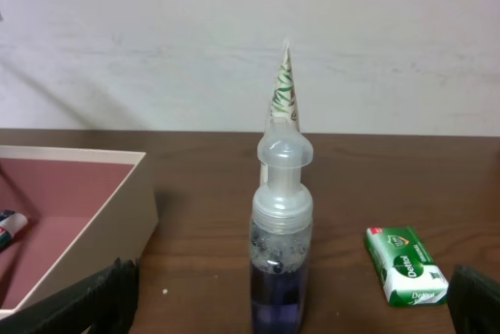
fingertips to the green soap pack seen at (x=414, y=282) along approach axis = 14.4 centimeters
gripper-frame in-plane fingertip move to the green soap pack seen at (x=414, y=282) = right 10.9 centimeters; down 13.5 centimeters
